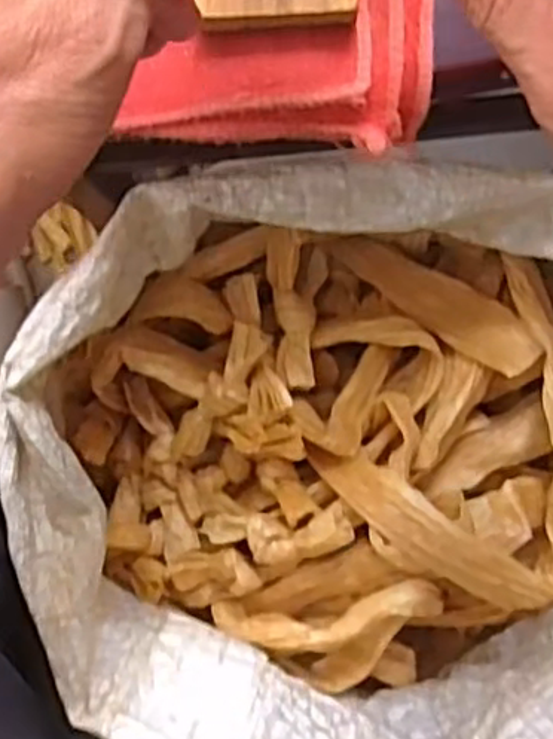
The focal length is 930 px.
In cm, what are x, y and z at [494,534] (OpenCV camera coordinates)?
(10.7, 8.1, 46.6)

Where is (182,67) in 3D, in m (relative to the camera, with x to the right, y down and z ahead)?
(-0.036, -0.115, 0.346)

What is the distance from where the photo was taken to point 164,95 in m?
0.35

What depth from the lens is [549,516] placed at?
18.76 inches

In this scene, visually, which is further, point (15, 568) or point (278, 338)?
point (278, 338)

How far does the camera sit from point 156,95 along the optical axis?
13.70 inches

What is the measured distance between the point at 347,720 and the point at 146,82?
0.993ft

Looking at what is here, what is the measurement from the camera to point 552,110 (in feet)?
0.76

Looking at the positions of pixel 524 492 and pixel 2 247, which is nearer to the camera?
pixel 2 247

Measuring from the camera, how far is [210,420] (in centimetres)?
48.0

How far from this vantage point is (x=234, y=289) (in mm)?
490

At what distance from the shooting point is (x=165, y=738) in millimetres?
389

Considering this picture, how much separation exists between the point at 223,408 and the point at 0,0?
0.29 metres

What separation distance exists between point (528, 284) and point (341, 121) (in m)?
0.18

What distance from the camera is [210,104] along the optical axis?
1.144 feet

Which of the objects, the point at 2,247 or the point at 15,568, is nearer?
the point at 2,247

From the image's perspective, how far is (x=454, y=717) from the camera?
1.553ft

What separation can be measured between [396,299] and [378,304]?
0.44 inches

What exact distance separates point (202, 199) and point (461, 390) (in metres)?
0.17

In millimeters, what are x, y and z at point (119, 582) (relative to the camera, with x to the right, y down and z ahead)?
(-85, 113, 505)

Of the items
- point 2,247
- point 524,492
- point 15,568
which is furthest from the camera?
point 524,492

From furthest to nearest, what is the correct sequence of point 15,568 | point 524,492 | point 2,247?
point 524,492, point 15,568, point 2,247

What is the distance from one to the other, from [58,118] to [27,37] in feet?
0.06
